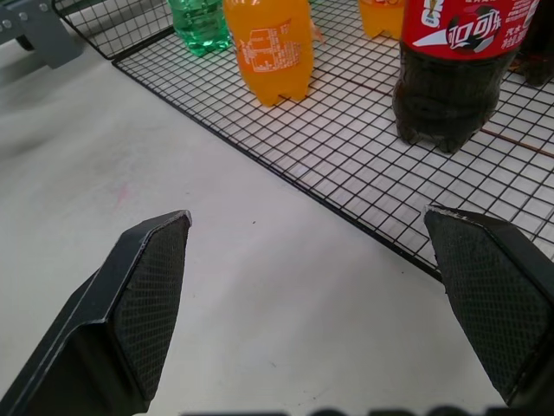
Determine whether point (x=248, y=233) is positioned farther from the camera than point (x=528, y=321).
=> yes
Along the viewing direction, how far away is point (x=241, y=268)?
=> The depth is 192 mm.
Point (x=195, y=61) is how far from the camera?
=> Depth: 367 mm.
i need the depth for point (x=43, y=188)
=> Maybe 268 mm.
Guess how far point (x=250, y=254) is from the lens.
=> Around 197 mm.
